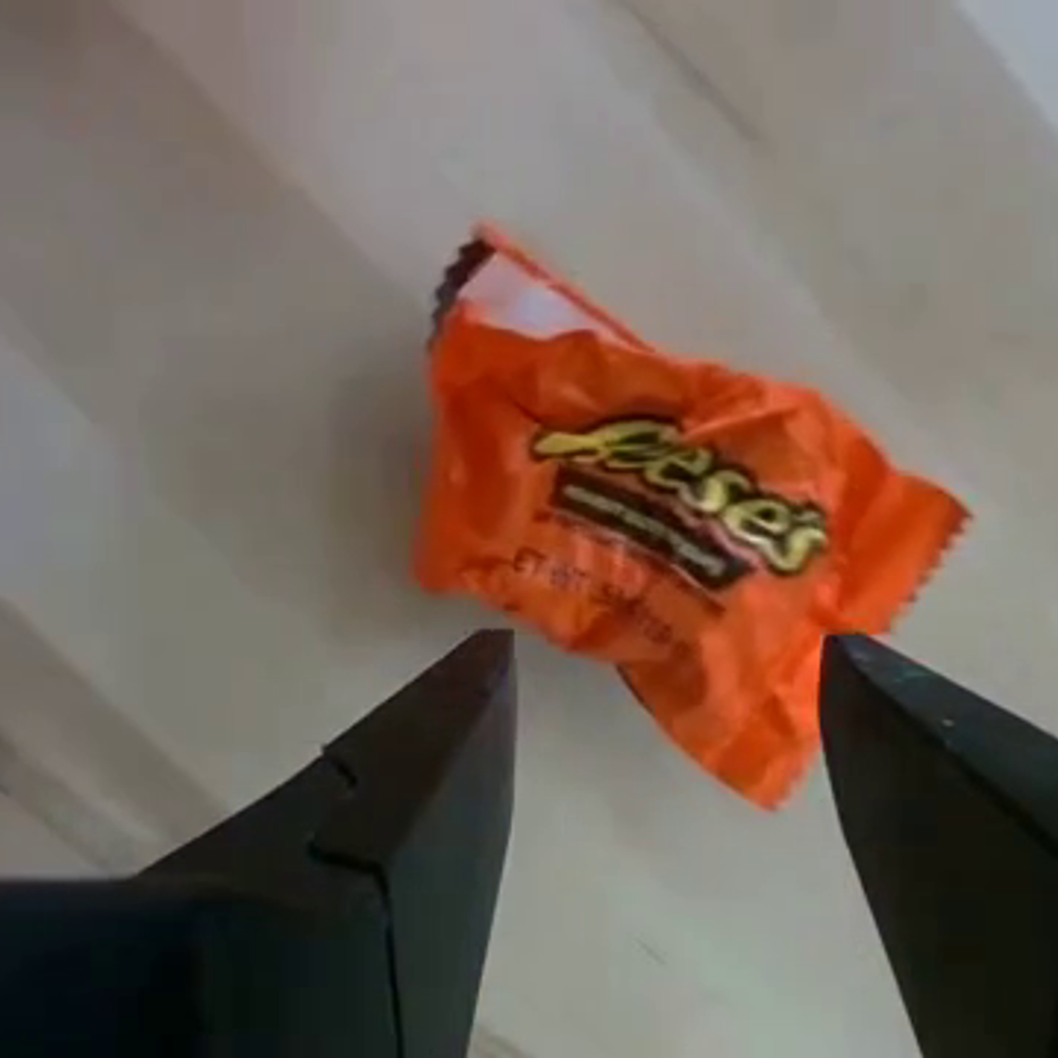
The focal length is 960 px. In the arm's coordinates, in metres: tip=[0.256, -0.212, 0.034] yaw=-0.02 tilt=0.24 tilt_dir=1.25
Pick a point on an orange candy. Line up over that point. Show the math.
Orange candy: pixel (668, 530)
Going straight down, the gripper lands at: (665, 634)
Error right in the image ≈ 0.001 m
Error up in the image ≈ 0.014 m
Image right, in the arm's axes = (cos(yaw), sin(yaw)) = (cos(-0.02), sin(-0.02)) = (1.000, -0.020)
Image up, in the arm's axes = (-sin(yaw), cos(yaw)) = (0.020, 1.000)
Move = error right × image right + error up × image up = 0.001 × (1.000, -0.020) + 0.014 × (0.020, 1.000) = (0.001, 0.014) m
New position = tip + move = (0.256, -0.212) + (0.001, 0.014) = (0.257, -0.198) m
Length of the move = √(0.001² + 0.014²) = 0.014 m
Lined up before moving (within 0.02 m)? 0.014 < 0.02, so yes
